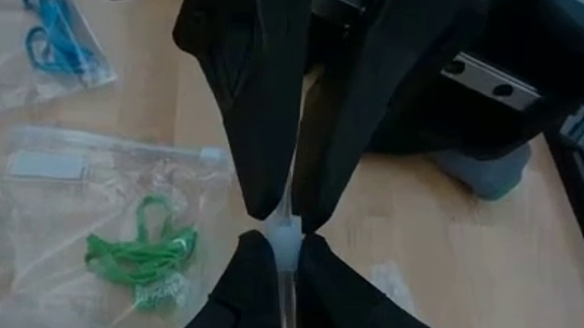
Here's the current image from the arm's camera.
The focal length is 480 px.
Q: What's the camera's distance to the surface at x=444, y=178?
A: approximately 0.414m
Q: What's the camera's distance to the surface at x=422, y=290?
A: approximately 0.356m
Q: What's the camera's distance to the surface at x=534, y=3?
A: approximately 0.156m
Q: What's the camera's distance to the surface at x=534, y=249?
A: approximately 0.406m
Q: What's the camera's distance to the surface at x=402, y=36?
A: approximately 0.135m
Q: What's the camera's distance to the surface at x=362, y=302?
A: approximately 0.073m
